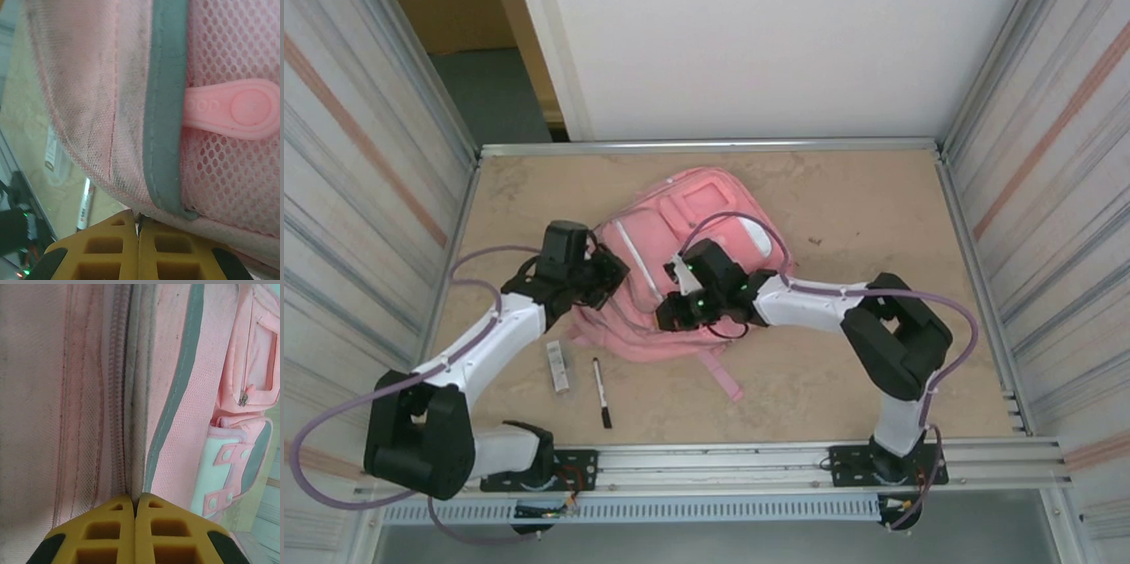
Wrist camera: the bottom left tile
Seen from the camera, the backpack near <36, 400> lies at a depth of 8.5 cm.
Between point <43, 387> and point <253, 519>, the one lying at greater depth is point <253, 519>.
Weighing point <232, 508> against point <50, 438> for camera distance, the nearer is point <50, 438>.
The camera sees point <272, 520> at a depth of 69.8 cm.
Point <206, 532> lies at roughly 6.4 cm from the camera.
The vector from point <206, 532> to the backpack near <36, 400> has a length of 7.3 cm.
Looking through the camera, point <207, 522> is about 6.9 cm away.
